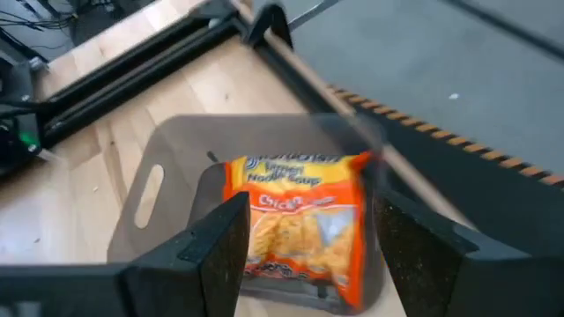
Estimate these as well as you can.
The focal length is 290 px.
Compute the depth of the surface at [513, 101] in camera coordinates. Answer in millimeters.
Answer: Somewhere near 1096 millimeters.
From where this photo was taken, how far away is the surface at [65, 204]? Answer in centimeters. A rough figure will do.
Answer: Estimated at 33 centimeters.
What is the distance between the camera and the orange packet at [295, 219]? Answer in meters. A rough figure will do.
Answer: It's roughly 0.21 meters from the lens.
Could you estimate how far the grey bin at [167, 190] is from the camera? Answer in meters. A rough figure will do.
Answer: 0.30 meters.
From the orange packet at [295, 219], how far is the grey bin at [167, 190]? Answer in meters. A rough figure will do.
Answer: Somewhere around 0.16 meters.
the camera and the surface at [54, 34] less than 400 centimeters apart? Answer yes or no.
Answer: yes
